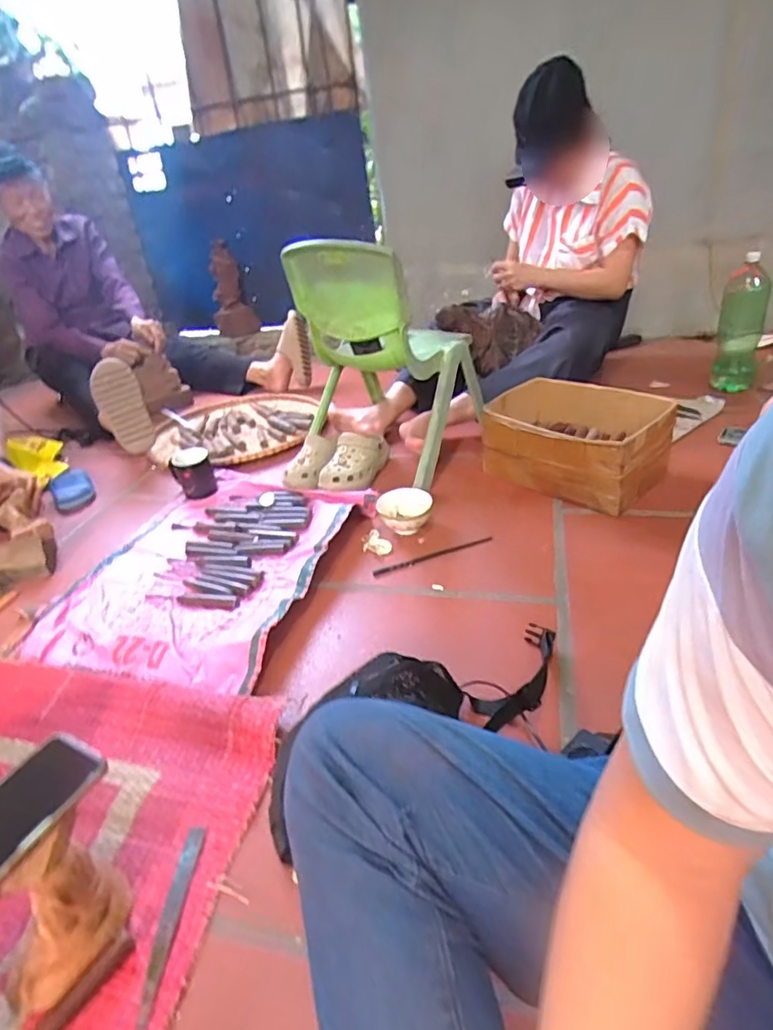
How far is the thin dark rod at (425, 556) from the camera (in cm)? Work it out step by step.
Opposite edges: (373, 575), (491, 537)
Actual span ~ 22.7 cm
Apparent span = sqrt((491 - 373)**2 + (575 - 537)**2) = 124 px
Focal length ~ 560 px
Distance from the camera = focal length * actual span / apparent span = 560 * 22.7 / 124 = 102.5 cm
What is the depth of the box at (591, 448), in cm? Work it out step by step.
Opposite edges: (482, 427), (668, 461)
Actual span ~ 40.2 cm
Apparent span = sqrt((668 - 482)**2 + (461 - 427)**2) = 189 px
Distance from the camera = focal length * actual span / apparent span = 560 * 40.2 / 189 = 119.1 cm
